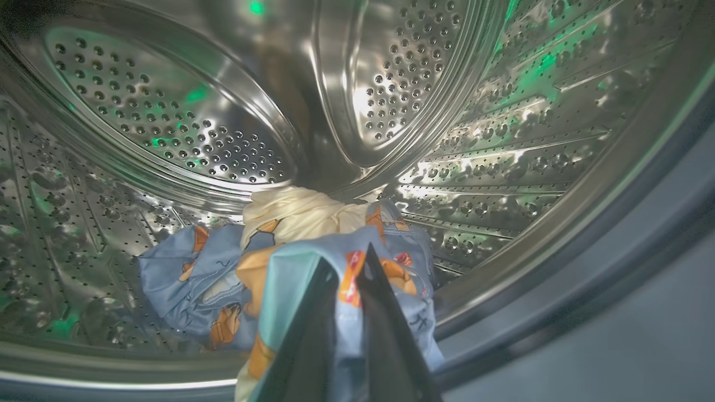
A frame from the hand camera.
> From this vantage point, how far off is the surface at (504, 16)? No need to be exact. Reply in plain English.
The surface at (504, 16) is at a depth of 292 millimeters.
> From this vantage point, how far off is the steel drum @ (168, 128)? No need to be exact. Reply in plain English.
The steel drum @ (168, 128) is at a depth of 334 millimeters.
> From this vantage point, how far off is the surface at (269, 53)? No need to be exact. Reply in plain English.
The surface at (269, 53) is at a depth of 294 millimeters.
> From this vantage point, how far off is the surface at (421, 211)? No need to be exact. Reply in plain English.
The surface at (421, 211) is at a depth of 346 millimeters.
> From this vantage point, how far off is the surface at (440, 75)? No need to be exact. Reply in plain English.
The surface at (440, 75) is at a depth of 363 millimeters.
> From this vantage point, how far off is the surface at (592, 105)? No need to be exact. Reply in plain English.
The surface at (592, 105) is at a depth of 212 millimeters.
